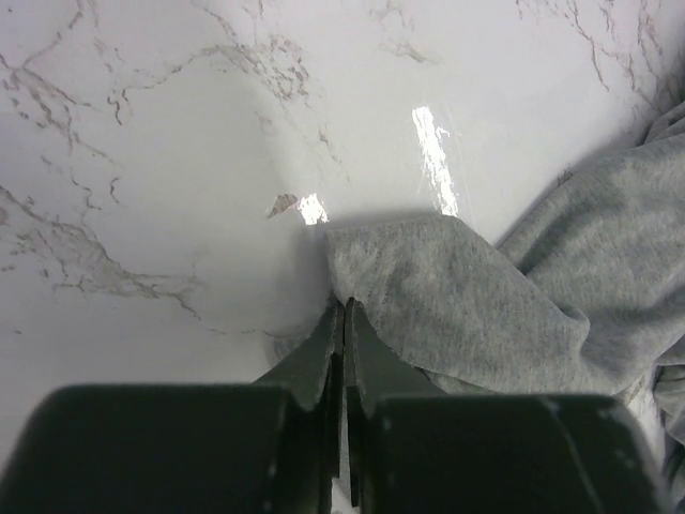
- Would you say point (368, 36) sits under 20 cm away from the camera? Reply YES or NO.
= YES
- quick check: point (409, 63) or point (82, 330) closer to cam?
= point (82, 330)
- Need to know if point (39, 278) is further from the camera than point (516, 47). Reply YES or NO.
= NO
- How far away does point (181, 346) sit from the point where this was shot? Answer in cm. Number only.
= 13.8
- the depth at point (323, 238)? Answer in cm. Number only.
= 15.4
